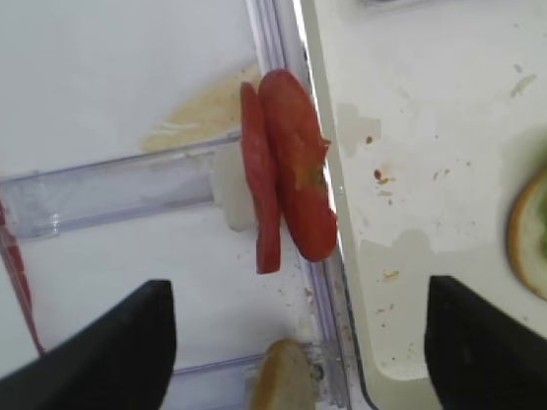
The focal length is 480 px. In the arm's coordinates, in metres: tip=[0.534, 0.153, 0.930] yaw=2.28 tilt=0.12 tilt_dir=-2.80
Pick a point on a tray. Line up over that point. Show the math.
Tray: pixel (448, 93)
Where the gripper would land: (287, 202)
Error right in the picture ≈ 0.086 m
Error up in the picture ≈ 0.047 m
Picture right, in the arm's axes = (cos(yaw), sin(yaw)) = (cos(2.28), sin(2.28)) = (-0.651, 0.759)
Picture up, in the arm's axes = (-sin(yaw), cos(yaw)) = (-0.759, -0.651)
Move = error right × picture right + error up × picture up = 0.086 × (-0.651, 0.759) + 0.047 × (-0.759, -0.651) = (-0.092, 0.035) m
Goal = tip + move = (0.534, 0.153) + (-0.092, 0.035) = (0.442, 0.188) m
Length of the move = √((-0.092)² + 0.035²) = 0.098 m
Already lined up (within 0.02 m)? 0.098 ≥ 0.02, so no
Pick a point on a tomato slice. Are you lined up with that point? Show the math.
Tomato slice: pixel (260, 169)
Where the gripper would land: (287, 202)
Error right in the picture ≈ -0.012 m
Error up in the picture ≈ 0.017 m
Picture right, in the arm's axes = (cos(yaw), sin(yaw)) = (cos(2.28), sin(2.28)) = (-0.651, 0.759)
Picture up, in the arm's axes = (-sin(yaw), cos(yaw)) = (-0.759, -0.651)
Move = error right × picture right + error up × picture up = -0.012 × (-0.651, 0.759) + 0.017 × (-0.759, -0.651) = (-0.005, -0.020) m
Goal = tip + move = (0.534, 0.153) + (-0.005, -0.020) = (0.529, 0.133) m
Length of the move = √((-0.005)² + (-0.020)²) = 0.021 m
Lined up (within 0.02 m)? 0.021 ≥ 0.02, so no
